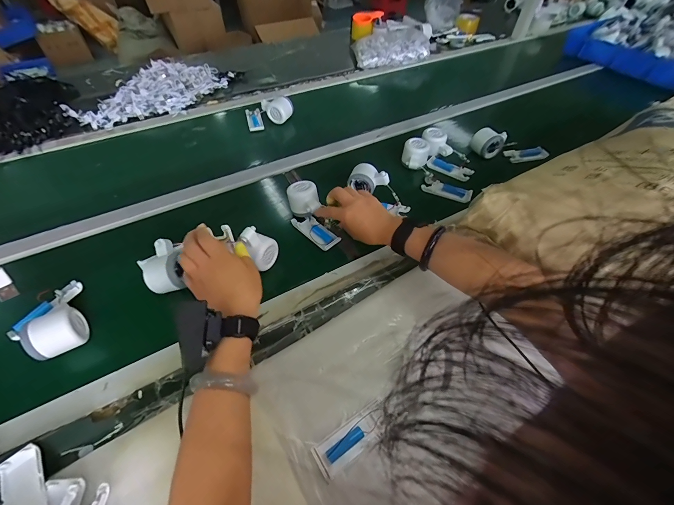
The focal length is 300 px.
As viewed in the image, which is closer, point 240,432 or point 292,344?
point 240,432

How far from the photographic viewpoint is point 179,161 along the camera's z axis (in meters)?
0.760

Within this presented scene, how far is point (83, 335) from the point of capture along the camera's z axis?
1.416 feet

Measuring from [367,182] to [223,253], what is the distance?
1.093 feet

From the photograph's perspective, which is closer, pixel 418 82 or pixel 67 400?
pixel 67 400

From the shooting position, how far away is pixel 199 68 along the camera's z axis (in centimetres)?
95.7

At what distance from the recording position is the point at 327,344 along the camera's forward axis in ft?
1.458

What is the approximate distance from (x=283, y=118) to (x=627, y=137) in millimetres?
740

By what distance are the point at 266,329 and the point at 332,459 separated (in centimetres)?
19.4

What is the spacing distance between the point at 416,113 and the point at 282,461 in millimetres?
1180

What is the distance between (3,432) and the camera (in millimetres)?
363

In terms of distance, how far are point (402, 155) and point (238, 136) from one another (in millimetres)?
433

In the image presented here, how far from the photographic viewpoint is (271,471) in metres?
0.339

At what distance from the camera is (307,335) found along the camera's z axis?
17.74 inches

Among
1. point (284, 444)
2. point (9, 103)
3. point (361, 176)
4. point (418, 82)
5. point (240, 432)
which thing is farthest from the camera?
point (418, 82)

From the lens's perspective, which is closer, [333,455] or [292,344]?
[333,455]

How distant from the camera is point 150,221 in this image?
650 mm

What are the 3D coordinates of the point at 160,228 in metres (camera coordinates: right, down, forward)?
(-0.387, -0.053, 0.659)

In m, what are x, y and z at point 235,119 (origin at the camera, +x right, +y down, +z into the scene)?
(-0.275, -0.362, 0.821)

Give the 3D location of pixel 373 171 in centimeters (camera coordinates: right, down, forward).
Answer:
(7.6, -17.0, 63.5)

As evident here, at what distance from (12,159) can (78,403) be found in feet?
2.204

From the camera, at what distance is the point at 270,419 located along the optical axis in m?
0.377

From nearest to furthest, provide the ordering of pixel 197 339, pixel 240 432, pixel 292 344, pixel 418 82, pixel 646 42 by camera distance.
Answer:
pixel 240 432 → pixel 197 339 → pixel 292 344 → pixel 418 82 → pixel 646 42
